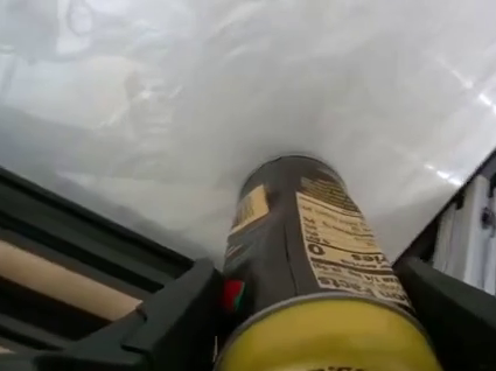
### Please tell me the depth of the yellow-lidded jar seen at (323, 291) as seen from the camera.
Around 71 mm

